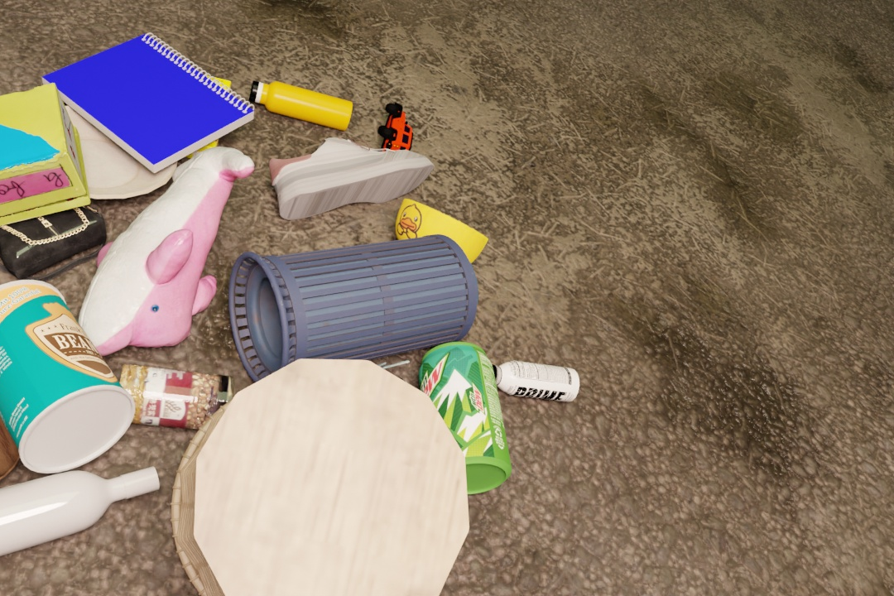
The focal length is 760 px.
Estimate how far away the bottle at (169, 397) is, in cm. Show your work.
Opposite edges: (119, 381), (232, 395)
Physical size ≈ 11.0 cm
Size in the image = √((232 - 119)² + (395 - 381)²) = 114 px
Distance = focal length · physical size / size in the image = 760 · 11.0 / 114 = 73.3 cm
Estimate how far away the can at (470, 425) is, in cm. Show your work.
Opposite edges: (442, 343), (504, 481)
Physical size ≈ 16.0 cm
Size in the image = √((504 - 442)² + (481 - 343)²) = 151 px
Distance = focal length · physical size / size in the image = 760 · 16.0 / 151 = 80.5 cm
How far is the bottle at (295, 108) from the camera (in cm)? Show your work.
Opposite edges: (251, 90), (350, 117)
Physical size ≈ 14.7 cm
Size in the image = √((350 - 251)² + (117 - 90)²) = 103 px
Distance = focal length · physical size / size in the image = 760 · 14.7 / 103 = 108.5 cm
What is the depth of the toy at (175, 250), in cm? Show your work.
Opposite edges: (204, 151), (136, 346)
Physical size ≈ 21.8 cm
Size in the image = √((204 - 136)² + (346 - 151)²) = 207 px
Distance = focal length · physical size / size in the image = 760 · 21.8 / 207 = 80.0 cm
